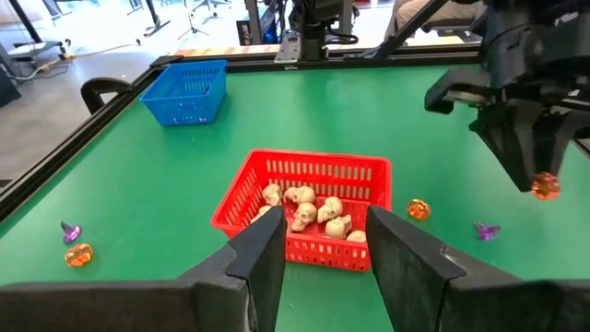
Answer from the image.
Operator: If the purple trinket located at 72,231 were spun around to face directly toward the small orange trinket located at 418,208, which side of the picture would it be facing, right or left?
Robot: right
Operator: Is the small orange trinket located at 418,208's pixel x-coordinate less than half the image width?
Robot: no
